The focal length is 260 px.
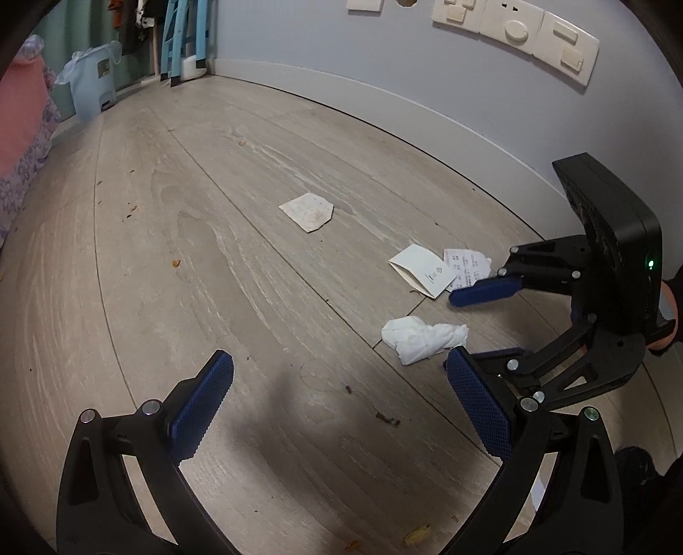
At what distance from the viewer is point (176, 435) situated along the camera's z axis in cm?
5.7

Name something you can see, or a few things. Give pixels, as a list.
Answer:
- blue stool (173, 41)

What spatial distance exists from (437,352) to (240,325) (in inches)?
5.91

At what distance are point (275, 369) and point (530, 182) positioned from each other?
379mm

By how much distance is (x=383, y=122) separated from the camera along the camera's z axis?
0.414 meters

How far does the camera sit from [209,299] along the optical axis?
0.191 metres

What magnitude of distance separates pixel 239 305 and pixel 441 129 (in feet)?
1.221

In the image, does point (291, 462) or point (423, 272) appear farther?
point (423, 272)

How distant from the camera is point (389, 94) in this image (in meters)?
0.361

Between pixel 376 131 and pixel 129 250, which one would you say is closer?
pixel 129 250

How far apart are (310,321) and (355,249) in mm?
84

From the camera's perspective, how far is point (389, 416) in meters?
0.157

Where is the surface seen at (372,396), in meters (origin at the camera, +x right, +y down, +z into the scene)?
(0.022, 0.081, 0.164)

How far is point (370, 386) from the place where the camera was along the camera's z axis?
0.169 metres

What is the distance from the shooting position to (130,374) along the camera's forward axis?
0.458 ft

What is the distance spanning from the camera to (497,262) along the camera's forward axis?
263 millimetres

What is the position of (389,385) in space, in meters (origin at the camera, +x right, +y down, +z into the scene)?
(0.035, 0.076, 0.171)

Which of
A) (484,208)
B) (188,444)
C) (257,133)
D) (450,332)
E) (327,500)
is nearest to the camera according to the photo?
(188,444)
